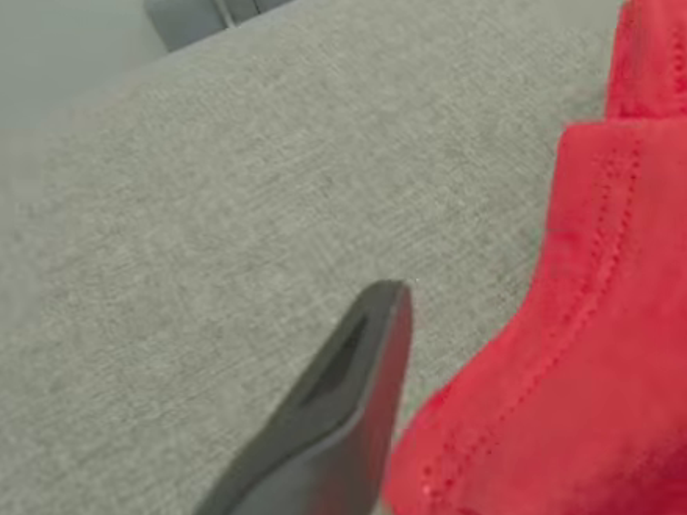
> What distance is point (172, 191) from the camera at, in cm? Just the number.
21.9
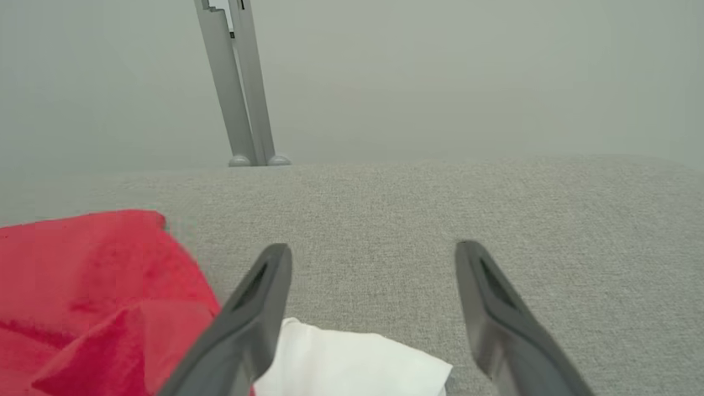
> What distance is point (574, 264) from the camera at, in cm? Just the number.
26.1
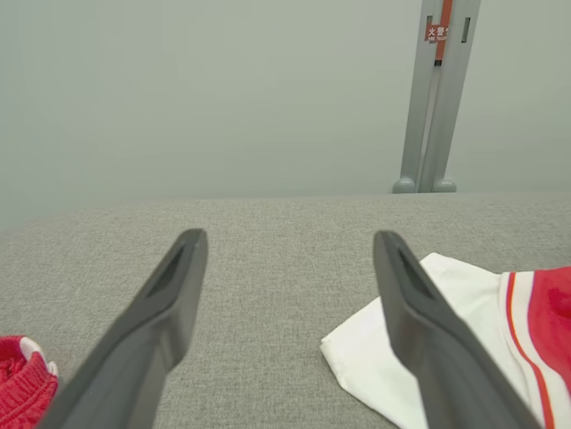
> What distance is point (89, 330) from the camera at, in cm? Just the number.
26.8
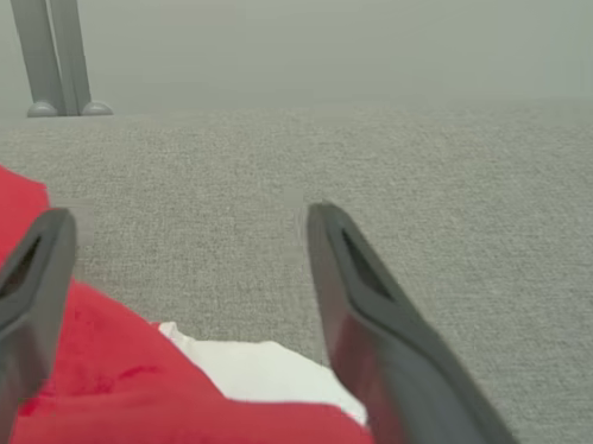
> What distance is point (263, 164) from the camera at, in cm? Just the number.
34.6
